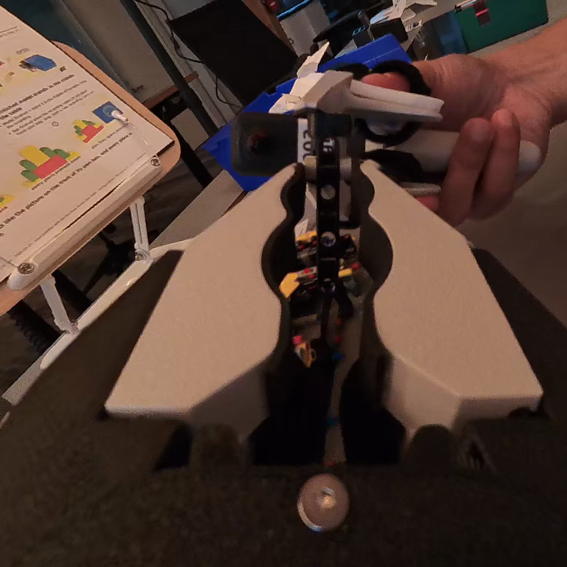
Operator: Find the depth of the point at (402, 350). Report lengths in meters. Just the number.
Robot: 0.074
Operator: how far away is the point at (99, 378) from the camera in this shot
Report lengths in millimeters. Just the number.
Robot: 75
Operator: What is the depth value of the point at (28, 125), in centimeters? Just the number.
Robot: 50.2
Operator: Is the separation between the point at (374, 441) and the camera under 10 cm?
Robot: Nope
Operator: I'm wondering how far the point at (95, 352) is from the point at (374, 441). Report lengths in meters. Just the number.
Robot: 0.213
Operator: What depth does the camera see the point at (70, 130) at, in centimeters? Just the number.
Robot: 52.4
